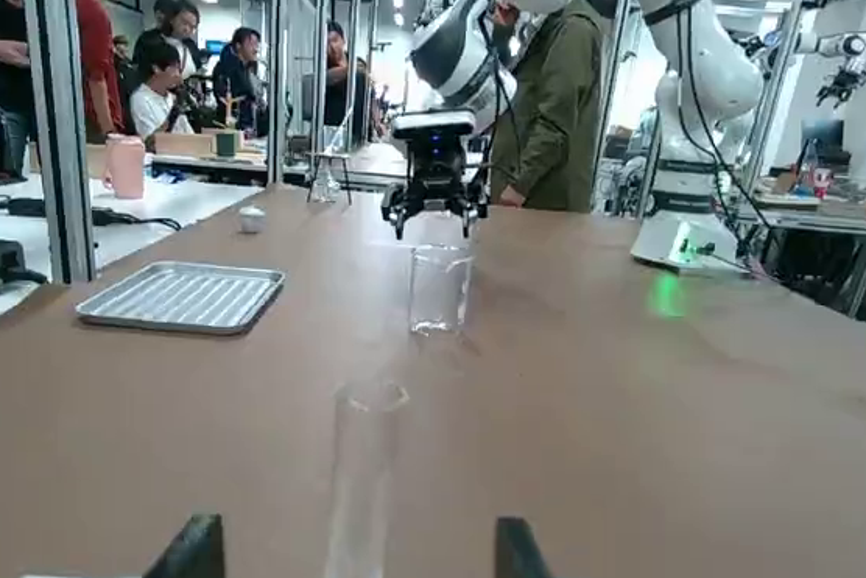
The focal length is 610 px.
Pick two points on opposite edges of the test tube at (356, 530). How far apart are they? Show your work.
Actual span ~ 1.6 cm
Opposite edges: (330, 527), (386, 534)
Apparent span = sqrt((386 - 330)**2 + (534 - 527)**2) = 56 px
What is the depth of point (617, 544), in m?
0.386
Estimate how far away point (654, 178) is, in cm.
122.4
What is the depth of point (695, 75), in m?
1.065
